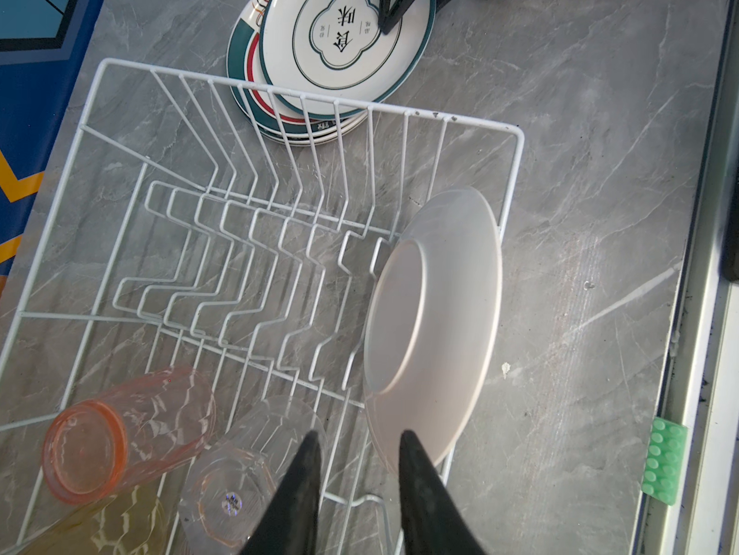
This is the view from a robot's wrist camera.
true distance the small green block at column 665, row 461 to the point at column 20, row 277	0.694 meters
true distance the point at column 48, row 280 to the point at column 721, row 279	0.696 meters
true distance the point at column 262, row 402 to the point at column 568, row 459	0.279 meters
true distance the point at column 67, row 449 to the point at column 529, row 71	0.491 meters
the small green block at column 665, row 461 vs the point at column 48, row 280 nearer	the small green block at column 665, row 461
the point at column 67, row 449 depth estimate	0.211 meters
